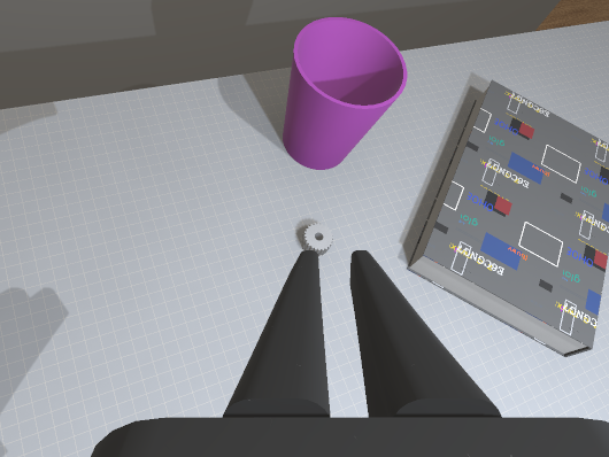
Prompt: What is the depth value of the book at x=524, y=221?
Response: 0.445 m

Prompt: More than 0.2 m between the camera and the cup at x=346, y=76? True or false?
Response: true

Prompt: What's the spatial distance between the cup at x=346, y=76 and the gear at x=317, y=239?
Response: 0.142 m

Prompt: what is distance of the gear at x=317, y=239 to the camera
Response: 0.423 m

